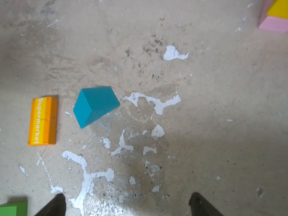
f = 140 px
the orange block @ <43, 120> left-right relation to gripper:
Left
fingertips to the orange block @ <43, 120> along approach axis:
9.5 cm
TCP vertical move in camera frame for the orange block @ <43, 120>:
Up
